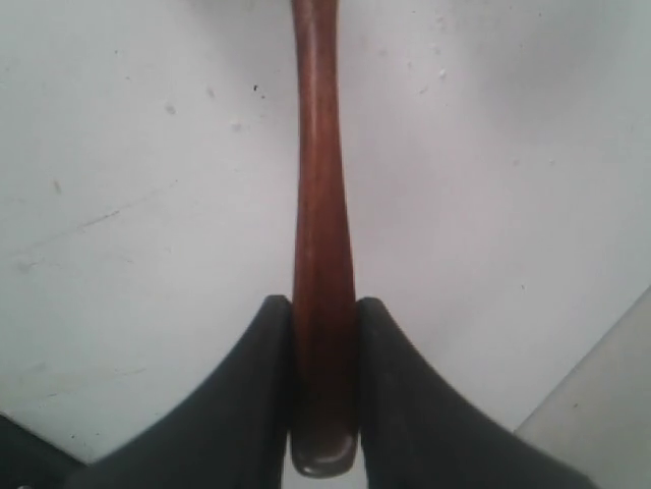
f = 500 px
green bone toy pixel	green bone toy not visible
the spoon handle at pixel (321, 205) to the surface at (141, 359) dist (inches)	7.9
